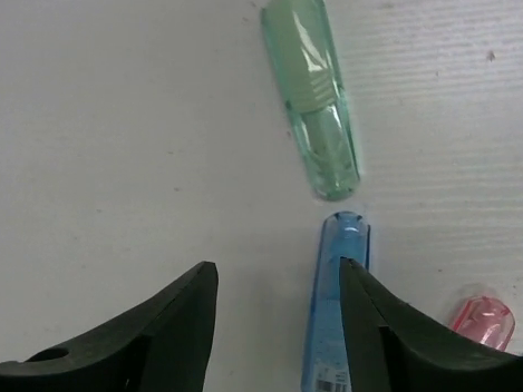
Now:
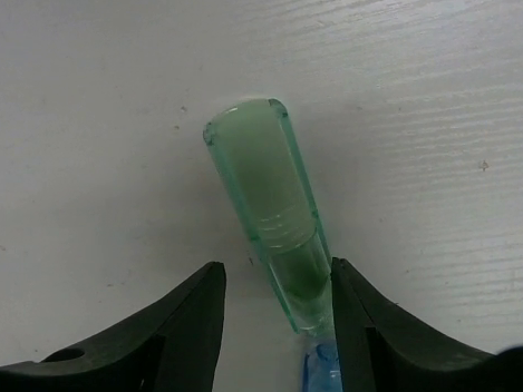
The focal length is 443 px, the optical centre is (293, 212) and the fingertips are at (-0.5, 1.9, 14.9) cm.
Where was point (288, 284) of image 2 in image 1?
[312, 145]
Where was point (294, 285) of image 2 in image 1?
[317, 146]
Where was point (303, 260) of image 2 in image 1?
[326, 122]
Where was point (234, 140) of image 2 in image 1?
[277, 20]
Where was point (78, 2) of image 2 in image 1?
out of view
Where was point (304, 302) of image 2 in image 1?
[328, 161]
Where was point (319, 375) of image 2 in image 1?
[334, 233]
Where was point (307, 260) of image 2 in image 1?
[329, 123]
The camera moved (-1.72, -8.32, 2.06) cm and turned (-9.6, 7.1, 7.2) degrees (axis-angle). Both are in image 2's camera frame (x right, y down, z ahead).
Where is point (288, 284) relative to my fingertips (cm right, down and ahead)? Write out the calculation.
In image 1: (312, 145)
Lens distortion: small
Corrected for the turn = (312, 145) rotated by (9.6, -7.1, -7.2) degrees = (243, 68)
Shift in y = 68 - 284 = -216 px
Pixels from centre = 68 - 212 = -144 px
Depth = (focal length * move down - pixels from centre * move ahead) / shift = (443 * (-8.32) - (-144) * 2.06) / (-216) = (-3685.76 - (-296.64)) / (-216) = -3389.12 / (-216) = 15.7 cm
Right of the camera = (x - centre x) * depth / focal length = (288 - 293) * 15.7 / 443 = -0.2 cm
Down from the camera = (y - centre y) * depth / focal length = (284 - 212) * 15.7 / 443 = 2.6 cm
Offset = (right, down, depth) - fingertips = (-0.2, 2.6, 15.7) - (-0.5, 1.9, 14.9) = (0.3, 0.7, 0.8) cm
Between the fingers? maybe
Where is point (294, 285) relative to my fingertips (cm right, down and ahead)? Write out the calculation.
In image 1: (317, 146)
Lens distortion: small
Corrected for the turn = (317, 146) rotated by (9.6, -7.1, -7.2) degrees = (248, 68)
Shift in y = 68 - 285 = -217 px
Pixels from centre = 68 - 212 = -144 px
Depth = (focal length * move down - pixels from centre * move ahead) / shift = (443 * (-8.32) - (-144) * 2.06) / (-217) = (-3685.76 - (-296.64)) / (-217) = -3389.12 / (-217) = 15.6 cm
Right of the camera = (x - centre x) * depth / focal length = (294 - 293) * 15.6 / 443 = 0.0 cm
Down from the camera = (y - centre y) * depth / focal length = (285 - 212) * 15.6 / 443 = 2.6 cm
Offset = (right, down, depth) - fingertips = (0.0, 2.6, 15.6) - (-0.5, 1.9, 14.9) = (0.5, 0.7, 0.7) cm
Between the fingers? yes
